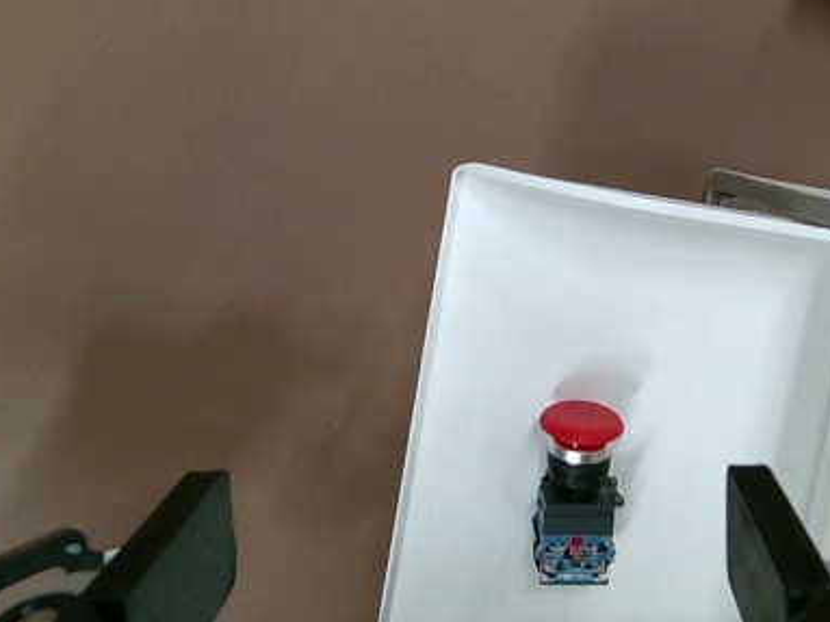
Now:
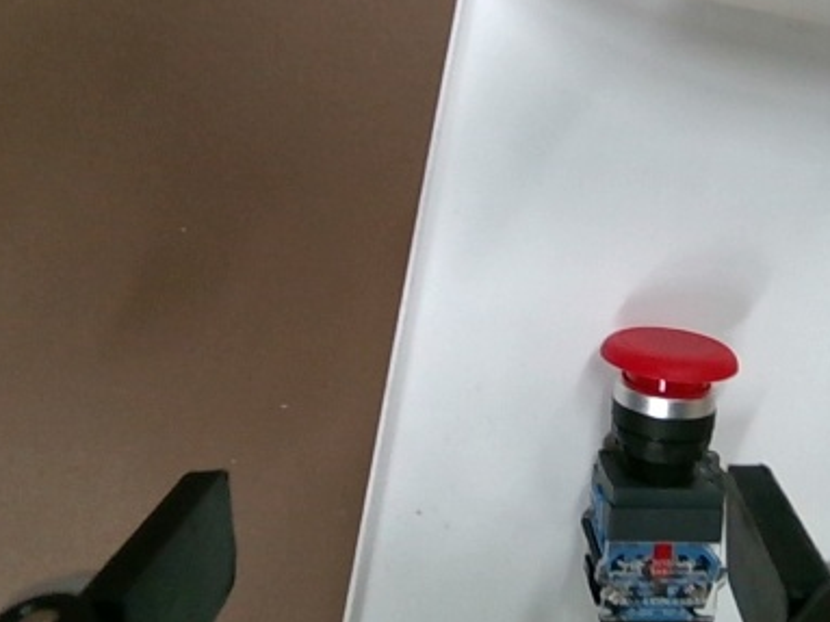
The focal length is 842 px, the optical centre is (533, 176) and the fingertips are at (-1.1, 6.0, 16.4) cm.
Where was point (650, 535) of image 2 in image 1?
[569, 531]
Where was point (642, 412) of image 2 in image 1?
[563, 460]
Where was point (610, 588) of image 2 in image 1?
[545, 562]
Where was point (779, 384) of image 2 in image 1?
[660, 432]
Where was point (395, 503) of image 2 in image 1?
[415, 509]
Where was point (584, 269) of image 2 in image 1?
[532, 365]
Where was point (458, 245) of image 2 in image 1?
[453, 352]
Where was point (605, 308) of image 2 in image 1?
[547, 387]
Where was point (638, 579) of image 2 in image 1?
[562, 557]
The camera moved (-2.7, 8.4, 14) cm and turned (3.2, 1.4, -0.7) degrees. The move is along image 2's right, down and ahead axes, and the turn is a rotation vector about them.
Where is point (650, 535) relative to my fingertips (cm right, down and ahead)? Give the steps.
In image 1: (569, 531)
Lens distortion: small
Corrected for the turn = (569, 531) rotated by (-3.2, -1.4, 0.7) degrees = (544, 588)
Parallax in x = 544 − 650 = -106 px
Pixels from centre = 544 − 533 = 11 px
Depth = (focal length × move right − pixels from centre × move ahead) ÷ parallax = (842 × (-2.7) − 11 × 14) ÷ (-106) = (-2273.4 − 154) ÷ (-106) = -2427.4 ÷ (-106) = 22.9 cm
Right of the camera = (x − centre x) × depth ÷ focal length = (650 − 533) × 22.9 ÷ 842 = 3.2 cm
Down from the camera = (y − centre y) × depth ÷ focal length = (535 − 176) × 22.9 ÷ 842 = 9.8 cm
Offset = (right, down, depth) − fingertips = (3.2, 9.8, 22.9) − (-1.1, 6.0, 16.4) = (4.3, 3.8, 6.5) cm
Between the fingers? no
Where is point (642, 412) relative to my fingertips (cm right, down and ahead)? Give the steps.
In image 1: (563, 460)
Lens distortion: small
Corrected for the turn = (563, 460) rotated by (-3.2, -1.4, 0.7) degrees = (539, 514)
Parallax in x = 539 − 642 = -103 px
Pixels from centre = 539 − 533 = 6 px
Depth = (focal length × move right − pixels from centre × move ahead) ÷ parallax = (842 × (-2.7) − 6 × 14) ÷ (-103) = (-2273.4 − 84) ÷ (-103) = -2357.4 ÷ (-103) = 22.9 cm
Right of the camera = (x − centre x) × depth ÷ focal length = (642 − 533) × 22.9 ÷ 842 = 3.0 cm
Down from the camera = (y − centre y) × depth ÷ focal length = (412 − 176) × 22.9 ÷ 842 = 6.4 cm
Offset = (right, down, depth) − fingertips = (3.0, 6.4, 22.9) − (-1.1, 6.0, 16.4) = (4.1, 0.4, 6.5) cm
Between the fingers? no
